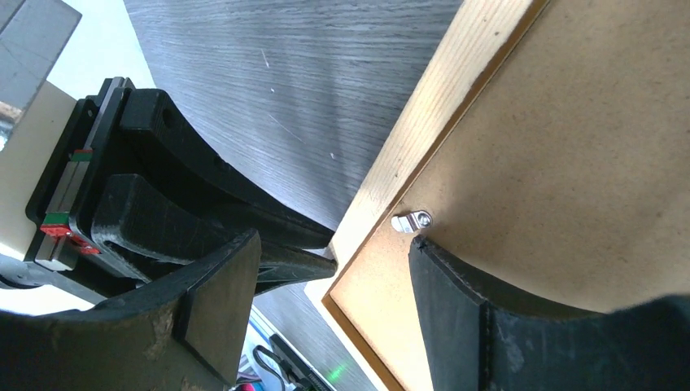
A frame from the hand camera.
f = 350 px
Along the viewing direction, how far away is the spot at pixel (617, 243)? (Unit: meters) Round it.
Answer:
Somewhere near 0.10 m.
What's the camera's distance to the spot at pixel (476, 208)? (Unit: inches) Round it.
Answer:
The depth is 5 in.
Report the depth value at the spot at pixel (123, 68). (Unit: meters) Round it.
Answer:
Roughly 0.43 m from the viewpoint.
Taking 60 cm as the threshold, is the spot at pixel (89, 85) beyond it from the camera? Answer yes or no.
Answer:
no
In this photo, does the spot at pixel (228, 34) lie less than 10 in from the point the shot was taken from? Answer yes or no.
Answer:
yes
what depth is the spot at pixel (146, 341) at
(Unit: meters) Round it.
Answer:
Around 0.06 m.
